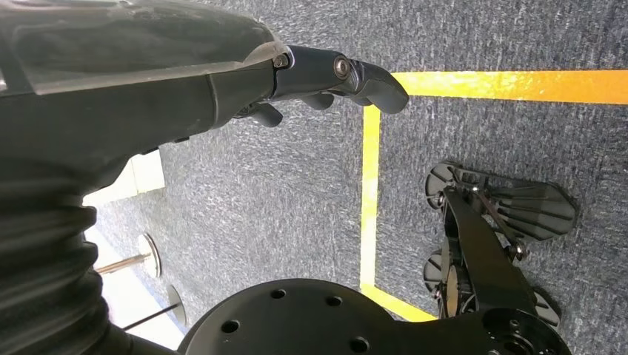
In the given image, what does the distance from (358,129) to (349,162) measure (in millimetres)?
85

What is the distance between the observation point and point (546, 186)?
48.4 cm

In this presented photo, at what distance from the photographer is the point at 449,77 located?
1.840 ft

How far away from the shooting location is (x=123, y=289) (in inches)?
103.80

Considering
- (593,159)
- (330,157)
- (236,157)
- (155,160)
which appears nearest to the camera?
(593,159)

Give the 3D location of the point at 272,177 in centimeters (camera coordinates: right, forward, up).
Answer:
(-13.7, 101.9, 1.1)

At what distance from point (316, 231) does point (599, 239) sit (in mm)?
626

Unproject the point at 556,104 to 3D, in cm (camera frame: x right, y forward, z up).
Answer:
(35.5, 46.6, 11.2)

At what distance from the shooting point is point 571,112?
1.493 ft

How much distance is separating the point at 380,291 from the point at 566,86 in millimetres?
565

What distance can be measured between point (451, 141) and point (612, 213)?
0.249m

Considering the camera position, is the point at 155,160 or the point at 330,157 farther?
the point at 155,160

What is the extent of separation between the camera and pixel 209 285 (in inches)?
61.44

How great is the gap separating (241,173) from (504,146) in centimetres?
85.0

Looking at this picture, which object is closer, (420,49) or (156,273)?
(420,49)

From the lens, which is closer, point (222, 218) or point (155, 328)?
point (222, 218)

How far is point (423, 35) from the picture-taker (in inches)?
22.77

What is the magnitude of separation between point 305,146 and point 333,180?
0.131 metres

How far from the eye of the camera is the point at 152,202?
1.903 metres

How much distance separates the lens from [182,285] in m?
1.830

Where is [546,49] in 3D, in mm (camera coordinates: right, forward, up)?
(337, 461, 191)

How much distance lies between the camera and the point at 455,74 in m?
0.552

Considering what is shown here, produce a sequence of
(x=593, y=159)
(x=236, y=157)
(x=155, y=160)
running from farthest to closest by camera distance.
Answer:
(x=155, y=160) > (x=236, y=157) > (x=593, y=159)
